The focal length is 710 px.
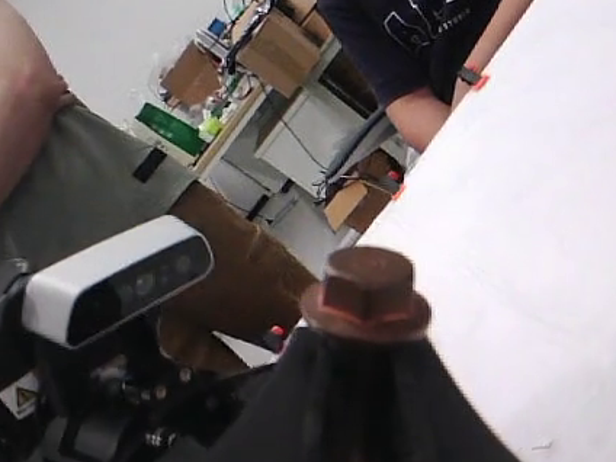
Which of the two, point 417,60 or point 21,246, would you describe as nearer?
point 21,246

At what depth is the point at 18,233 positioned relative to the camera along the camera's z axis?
0.877m

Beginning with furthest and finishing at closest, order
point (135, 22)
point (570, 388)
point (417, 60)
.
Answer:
point (135, 22)
point (417, 60)
point (570, 388)

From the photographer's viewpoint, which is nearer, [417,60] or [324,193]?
[417,60]

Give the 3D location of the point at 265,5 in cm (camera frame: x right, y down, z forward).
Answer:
(-12.3, -65.0, 204.5)

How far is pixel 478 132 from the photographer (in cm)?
57.5

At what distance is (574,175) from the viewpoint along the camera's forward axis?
42.0 cm

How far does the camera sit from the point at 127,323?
0.800 feet

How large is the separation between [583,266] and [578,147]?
0.100 m

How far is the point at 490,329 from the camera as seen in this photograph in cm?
40.5

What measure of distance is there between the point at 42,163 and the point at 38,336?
0.699 metres

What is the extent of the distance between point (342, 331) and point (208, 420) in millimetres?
147

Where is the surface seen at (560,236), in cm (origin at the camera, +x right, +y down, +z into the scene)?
(14.2, 0.3, 39.6)

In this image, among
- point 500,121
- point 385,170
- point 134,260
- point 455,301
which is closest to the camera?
point 134,260

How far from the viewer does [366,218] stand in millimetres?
1860

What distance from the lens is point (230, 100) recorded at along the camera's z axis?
260.6 cm

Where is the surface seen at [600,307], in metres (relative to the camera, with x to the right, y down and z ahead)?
(0.140, 0.037, 0.337)

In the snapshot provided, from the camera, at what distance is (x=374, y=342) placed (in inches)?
3.99

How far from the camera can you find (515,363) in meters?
0.370

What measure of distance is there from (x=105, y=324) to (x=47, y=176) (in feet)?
2.330

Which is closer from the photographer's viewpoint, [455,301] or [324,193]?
[455,301]

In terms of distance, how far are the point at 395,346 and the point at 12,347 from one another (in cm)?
18.3

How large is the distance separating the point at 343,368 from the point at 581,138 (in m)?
0.378
